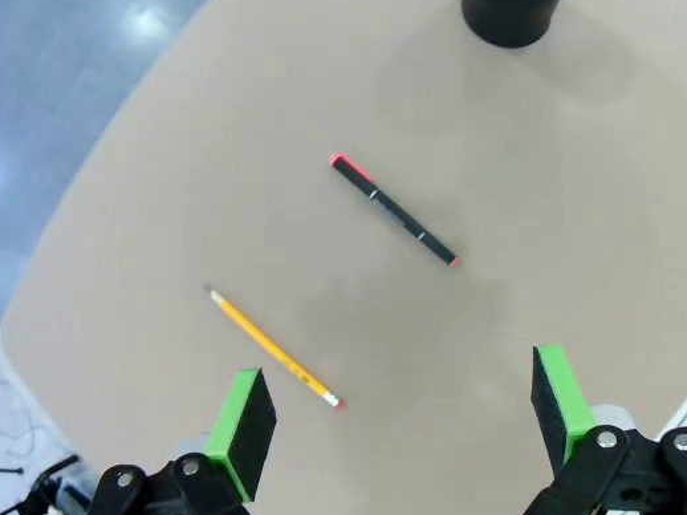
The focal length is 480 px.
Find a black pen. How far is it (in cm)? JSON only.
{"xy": [340, 162], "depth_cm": 39.9}
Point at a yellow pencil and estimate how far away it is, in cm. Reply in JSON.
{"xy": [234, 312], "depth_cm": 40.5}
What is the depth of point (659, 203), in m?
0.386
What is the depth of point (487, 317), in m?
0.395
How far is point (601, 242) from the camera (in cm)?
38.9
